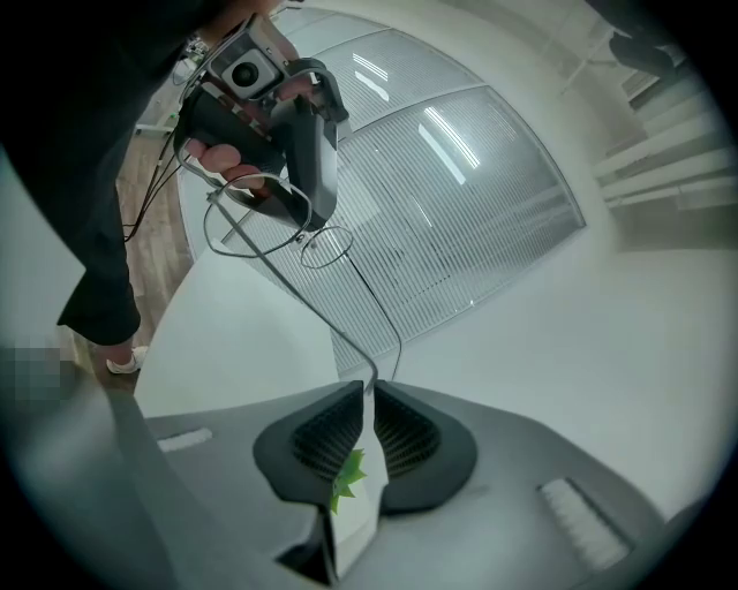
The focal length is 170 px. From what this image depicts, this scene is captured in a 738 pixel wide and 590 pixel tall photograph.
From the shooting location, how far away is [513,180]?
0.612m

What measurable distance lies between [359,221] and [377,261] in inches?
7.60

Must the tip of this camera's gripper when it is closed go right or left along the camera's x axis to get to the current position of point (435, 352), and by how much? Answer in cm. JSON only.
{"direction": "right", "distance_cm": 27.3}

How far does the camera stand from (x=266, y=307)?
1.658ft

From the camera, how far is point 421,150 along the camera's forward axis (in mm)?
652

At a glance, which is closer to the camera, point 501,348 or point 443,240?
point 501,348

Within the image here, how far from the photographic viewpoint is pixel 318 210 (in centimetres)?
9.5

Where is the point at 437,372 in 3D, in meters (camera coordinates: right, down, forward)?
(0.260, 0.302, 0.604)

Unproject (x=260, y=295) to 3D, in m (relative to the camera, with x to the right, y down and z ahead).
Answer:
(-0.344, 0.007, 0.498)

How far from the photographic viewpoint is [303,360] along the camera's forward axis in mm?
550

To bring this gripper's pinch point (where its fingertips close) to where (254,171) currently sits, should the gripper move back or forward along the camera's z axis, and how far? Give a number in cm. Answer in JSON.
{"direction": "back", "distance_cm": 2.3}

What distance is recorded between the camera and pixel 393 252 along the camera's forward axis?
732mm

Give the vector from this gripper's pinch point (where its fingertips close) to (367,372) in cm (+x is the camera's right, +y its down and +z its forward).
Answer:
(-0.2, 30.3, 63.3)

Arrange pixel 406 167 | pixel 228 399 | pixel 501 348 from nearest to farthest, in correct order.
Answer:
1. pixel 228 399
2. pixel 501 348
3. pixel 406 167

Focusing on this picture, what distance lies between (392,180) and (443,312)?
2.073 feet

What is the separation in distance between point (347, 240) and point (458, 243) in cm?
48.5

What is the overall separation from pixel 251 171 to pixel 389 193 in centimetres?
73.7

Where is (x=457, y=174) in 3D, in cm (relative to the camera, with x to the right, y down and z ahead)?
(39.9, -54.0, 65.2)

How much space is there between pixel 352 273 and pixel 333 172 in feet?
2.175

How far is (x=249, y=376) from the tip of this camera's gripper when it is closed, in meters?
0.395

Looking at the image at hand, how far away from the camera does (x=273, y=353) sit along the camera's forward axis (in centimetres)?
44.9

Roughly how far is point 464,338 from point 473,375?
14.9 cm

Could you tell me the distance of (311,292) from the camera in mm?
799

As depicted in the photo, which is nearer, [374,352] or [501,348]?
[501,348]

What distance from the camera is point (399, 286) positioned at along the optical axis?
0.746 meters

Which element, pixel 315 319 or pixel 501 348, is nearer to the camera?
pixel 501 348

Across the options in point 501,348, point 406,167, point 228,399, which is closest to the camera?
point 228,399
